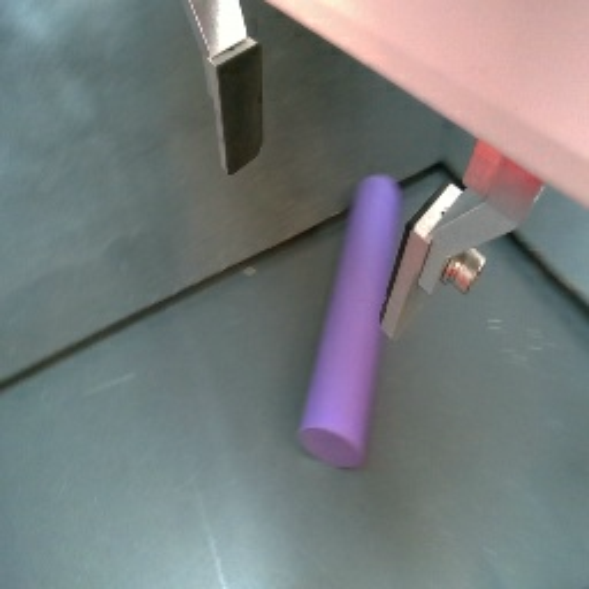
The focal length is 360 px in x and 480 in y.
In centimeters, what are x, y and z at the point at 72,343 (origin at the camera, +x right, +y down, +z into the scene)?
(-13.3, 2.2, 22.2)

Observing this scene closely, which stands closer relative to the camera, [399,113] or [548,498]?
[548,498]

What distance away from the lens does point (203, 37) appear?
145 millimetres

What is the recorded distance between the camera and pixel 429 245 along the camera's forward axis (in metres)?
0.107

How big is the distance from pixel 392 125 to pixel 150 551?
26.7 cm

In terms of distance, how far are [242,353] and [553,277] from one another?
0.711ft

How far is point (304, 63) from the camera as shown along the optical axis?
252 millimetres

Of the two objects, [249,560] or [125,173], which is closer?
[249,560]

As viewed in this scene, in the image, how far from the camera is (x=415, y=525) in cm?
17.6

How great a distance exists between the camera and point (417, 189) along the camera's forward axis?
296mm

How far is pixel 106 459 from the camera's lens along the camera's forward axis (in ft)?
0.640

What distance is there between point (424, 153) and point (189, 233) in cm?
19.4

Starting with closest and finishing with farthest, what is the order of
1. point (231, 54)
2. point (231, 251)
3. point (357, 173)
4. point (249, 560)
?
point (231, 54) < point (249, 560) < point (231, 251) < point (357, 173)

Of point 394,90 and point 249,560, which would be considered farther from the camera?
point 394,90

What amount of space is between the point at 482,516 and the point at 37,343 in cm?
25.8

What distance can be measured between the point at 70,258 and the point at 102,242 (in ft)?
0.064

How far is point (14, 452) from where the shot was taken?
0.650 ft

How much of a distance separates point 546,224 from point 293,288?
178mm

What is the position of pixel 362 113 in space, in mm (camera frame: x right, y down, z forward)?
(57, -104, 271)

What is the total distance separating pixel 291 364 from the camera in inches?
8.71

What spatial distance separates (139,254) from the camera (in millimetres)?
229

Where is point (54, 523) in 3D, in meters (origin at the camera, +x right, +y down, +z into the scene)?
(-0.118, 0.086, 0.180)

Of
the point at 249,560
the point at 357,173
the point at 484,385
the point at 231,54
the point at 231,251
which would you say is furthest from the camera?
the point at 357,173
